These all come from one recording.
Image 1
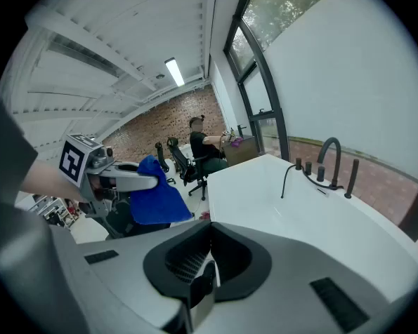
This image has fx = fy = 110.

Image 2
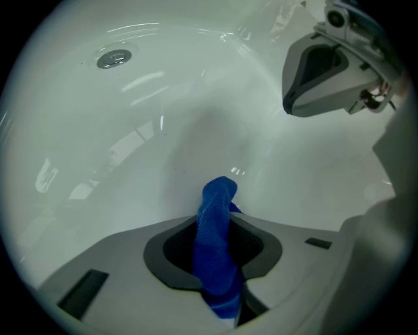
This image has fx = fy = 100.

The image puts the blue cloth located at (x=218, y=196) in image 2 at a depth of 0.3 ft.
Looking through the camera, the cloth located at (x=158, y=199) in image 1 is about 0.6 ft away.
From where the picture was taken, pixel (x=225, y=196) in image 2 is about 0.3 ft away.
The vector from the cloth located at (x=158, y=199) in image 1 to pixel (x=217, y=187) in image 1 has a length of 2.9 ft.
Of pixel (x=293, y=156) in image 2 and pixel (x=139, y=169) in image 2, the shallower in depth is pixel (x=139, y=169) in image 2.
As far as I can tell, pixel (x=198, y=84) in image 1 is 8.9 ft from the camera.
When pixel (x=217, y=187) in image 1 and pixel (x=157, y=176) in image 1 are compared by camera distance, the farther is pixel (x=217, y=187) in image 1.
